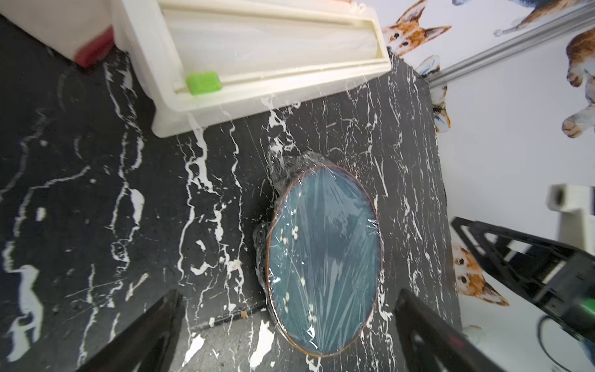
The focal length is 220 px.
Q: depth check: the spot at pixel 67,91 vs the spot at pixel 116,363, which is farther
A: Between the spot at pixel 67,91 and the spot at pixel 116,363, the one lying at greater depth is the spot at pixel 67,91.
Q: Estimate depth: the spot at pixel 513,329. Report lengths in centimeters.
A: From the viewpoint of this photo, the spot at pixel 513,329 is 58.6 centimeters away.
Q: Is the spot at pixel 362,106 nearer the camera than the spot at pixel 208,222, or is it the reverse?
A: Of the two, the spot at pixel 362,106 and the spot at pixel 208,222, the one nearest the camera is the spot at pixel 208,222.
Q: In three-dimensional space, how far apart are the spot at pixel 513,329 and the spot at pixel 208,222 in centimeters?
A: The spot at pixel 513,329 and the spot at pixel 208,222 sit about 80.1 centimeters from each other.
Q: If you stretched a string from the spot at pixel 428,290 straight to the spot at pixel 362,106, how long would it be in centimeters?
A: Between the spot at pixel 428,290 and the spot at pixel 362,106, the distance is 41.7 centimeters.
